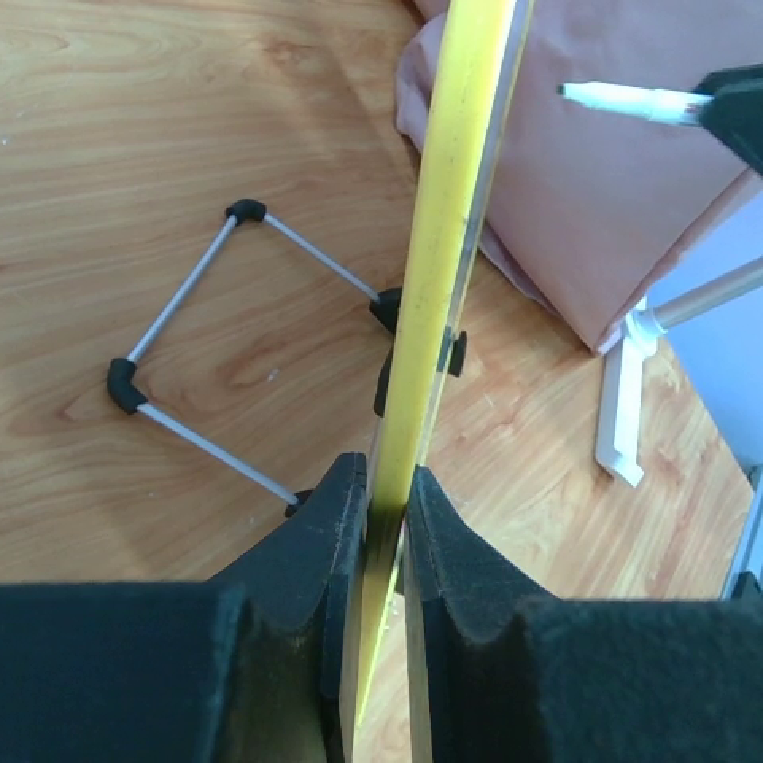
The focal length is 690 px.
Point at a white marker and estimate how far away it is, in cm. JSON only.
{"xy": [671, 107], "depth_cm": 21.7}
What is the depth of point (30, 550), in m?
0.251
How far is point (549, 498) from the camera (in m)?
0.489
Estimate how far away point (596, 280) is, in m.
0.500
